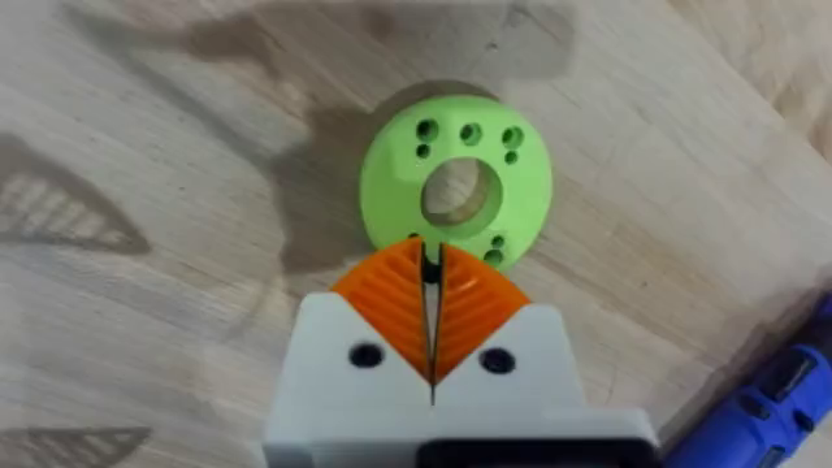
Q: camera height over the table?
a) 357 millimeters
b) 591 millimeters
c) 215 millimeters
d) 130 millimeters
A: c) 215 millimeters
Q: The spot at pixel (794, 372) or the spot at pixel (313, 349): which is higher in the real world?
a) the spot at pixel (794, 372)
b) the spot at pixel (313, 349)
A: b) the spot at pixel (313, 349)
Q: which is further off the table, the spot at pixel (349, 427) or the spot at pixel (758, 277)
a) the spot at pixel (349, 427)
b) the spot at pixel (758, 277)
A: a) the spot at pixel (349, 427)
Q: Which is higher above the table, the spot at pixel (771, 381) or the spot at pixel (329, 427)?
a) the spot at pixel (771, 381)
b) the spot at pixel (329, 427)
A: b) the spot at pixel (329, 427)
